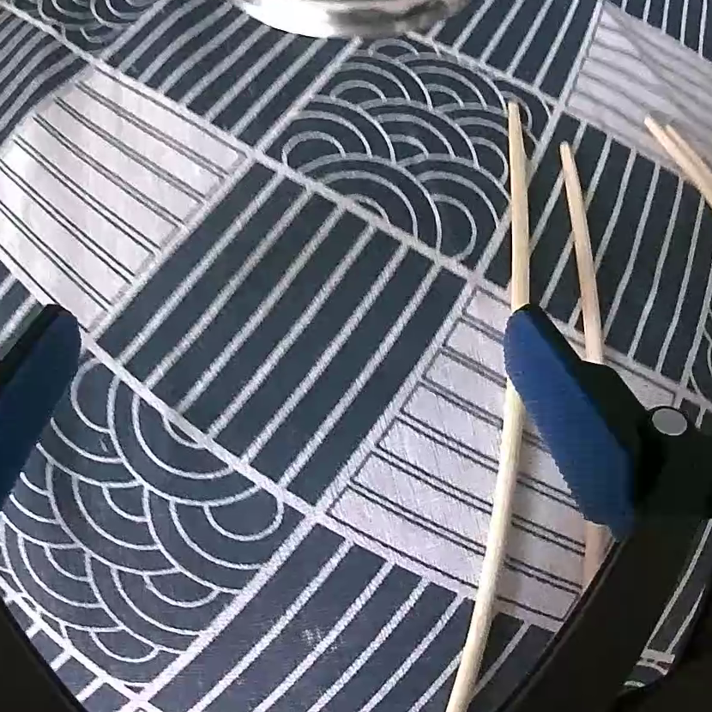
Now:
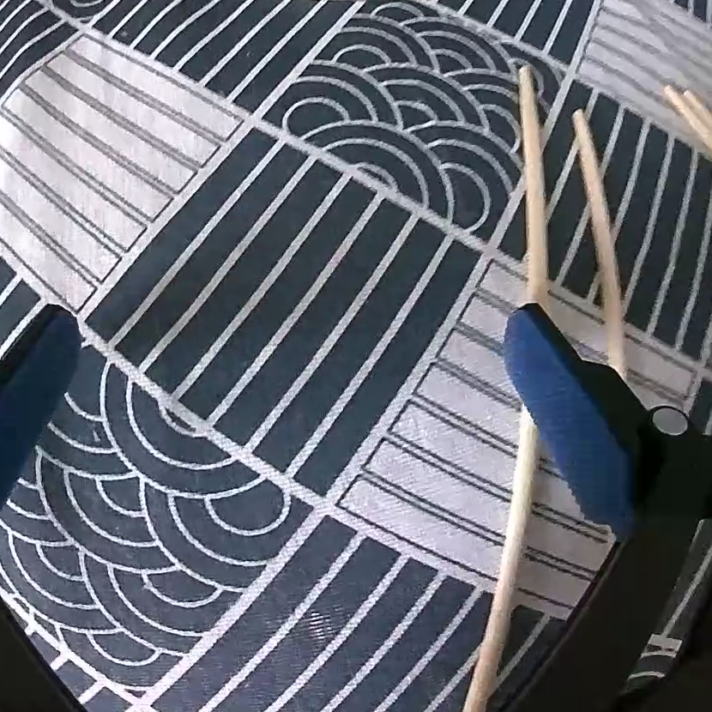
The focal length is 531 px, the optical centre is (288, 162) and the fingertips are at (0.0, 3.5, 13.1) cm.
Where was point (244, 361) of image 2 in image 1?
[242, 378]
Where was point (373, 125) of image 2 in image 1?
[367, 159]
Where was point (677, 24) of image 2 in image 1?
[667, 54]
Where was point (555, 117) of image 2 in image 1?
[543, 150]
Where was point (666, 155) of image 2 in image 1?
[651, 185]
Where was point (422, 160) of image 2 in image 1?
[413, 192]
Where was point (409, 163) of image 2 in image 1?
[400, 195]
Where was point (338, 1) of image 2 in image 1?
[338, 38]
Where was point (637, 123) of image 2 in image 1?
[624, 154]
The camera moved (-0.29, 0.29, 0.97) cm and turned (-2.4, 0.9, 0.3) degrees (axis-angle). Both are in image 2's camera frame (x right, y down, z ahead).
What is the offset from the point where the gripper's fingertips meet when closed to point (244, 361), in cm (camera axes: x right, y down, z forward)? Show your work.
In image 1: (242, 378)
Lens distortion: small
Without the rotation = (242, 378) rotated by (2.4, -0.9, -0.3) degrees = (235, 353)
Shift in x = 235 − 244 = -9 px, too small to triangulate
Estimated depth ≈ 11.8 cm
Right of the camera ≈ -1.0 cm
Down from the camera ≈ 4.6 cm
Offset = (right, down, depth) − fingertips = (-1.0, 4.6, 11.8) − (0.0, 3.5, 13.1) = (-1.0, 1.1, -1.3) cm
Would the fingertips close on that exact spot? yes
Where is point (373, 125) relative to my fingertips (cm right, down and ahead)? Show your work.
In image 1: (367, 159)
Lens distortion: small
Without the rotation = (367, 159) rotated by (2.4, -0.9, -0.3) degrees = (359, 136)
Shift in x = 359 − 373 = -14 px
Pixels from centre = 359 − 288 = 71 px
Depth = (focal length × move right − pixels from centre × move ahead) ÷ shift = (531 × (-0.29) − 71 × 0.97) ÷ (-14) = (-153.99 − 68.87) ÷ (-14) = -222.86 ÷ (-14) = 15.9 cm
Right of the camera = (x − centre x) × depth ÷ focal length = (373 − 288) × 15.9 ÷ 531 = 2.5 cm
Down from the camera = (y − centre y) × depth ÷ focal length = (125 − 162) × 15.9 ÷ 531 = -1.1 cm
Offset = (right, down, depth) − fingertips = (2.5, -1.1, 15.9) − (0.0, 3.5, 13.1) = (2.5, -4.6, 2.8) cm
Would the fingertips close on that exact spot? no
